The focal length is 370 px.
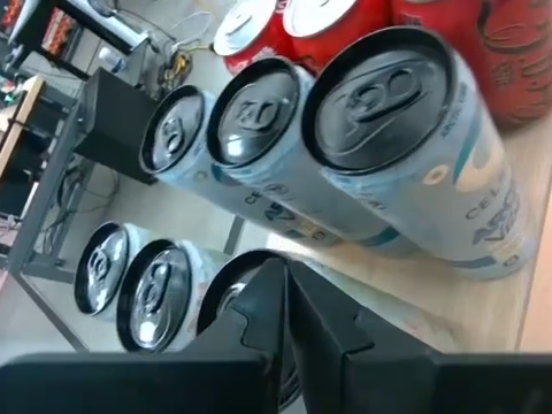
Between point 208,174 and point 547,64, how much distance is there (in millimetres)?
183

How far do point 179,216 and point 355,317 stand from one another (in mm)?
2114

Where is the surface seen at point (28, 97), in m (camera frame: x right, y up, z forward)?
(-1.467, 0.650, 2.096)

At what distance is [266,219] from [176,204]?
201.3 cm

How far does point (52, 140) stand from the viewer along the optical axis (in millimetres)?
2465

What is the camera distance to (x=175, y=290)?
154 mm

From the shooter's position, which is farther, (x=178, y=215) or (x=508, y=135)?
(x=178, y=215)

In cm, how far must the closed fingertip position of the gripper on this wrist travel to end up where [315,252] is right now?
19.6

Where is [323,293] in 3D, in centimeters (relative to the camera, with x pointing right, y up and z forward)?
(1.0, -1.9, 8.1)

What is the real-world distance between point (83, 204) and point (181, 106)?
284.3 centimetres

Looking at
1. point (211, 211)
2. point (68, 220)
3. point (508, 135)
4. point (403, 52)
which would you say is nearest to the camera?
point (403, 52)

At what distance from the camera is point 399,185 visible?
12.1cm

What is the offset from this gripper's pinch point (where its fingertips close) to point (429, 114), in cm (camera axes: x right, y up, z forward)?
(4.2, 4.7, 0.1)

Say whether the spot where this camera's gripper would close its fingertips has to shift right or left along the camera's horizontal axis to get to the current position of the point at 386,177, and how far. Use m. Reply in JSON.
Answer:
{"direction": "right", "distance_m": 0.032}

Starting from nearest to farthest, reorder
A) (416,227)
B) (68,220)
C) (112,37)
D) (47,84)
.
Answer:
(416,227) → (47,84) → (68,220) → (112,37)

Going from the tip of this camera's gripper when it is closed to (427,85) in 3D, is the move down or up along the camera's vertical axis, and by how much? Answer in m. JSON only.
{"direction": "up", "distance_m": 0.056}

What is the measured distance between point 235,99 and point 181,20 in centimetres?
328.1

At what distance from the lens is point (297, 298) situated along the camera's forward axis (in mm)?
87

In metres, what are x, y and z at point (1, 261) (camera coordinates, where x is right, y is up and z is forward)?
(-1.751, -0.349, 2.239)

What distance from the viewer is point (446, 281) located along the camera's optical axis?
23.8 cm

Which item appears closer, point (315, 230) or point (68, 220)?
point (315, 230)

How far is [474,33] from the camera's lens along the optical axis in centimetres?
17.2

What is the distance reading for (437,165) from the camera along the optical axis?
11.5cm

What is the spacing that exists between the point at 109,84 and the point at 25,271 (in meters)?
1.347

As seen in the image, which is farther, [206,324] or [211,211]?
[211,211]

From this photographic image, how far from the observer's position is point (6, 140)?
209.0cm

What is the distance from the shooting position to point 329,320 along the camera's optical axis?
0.069 meters
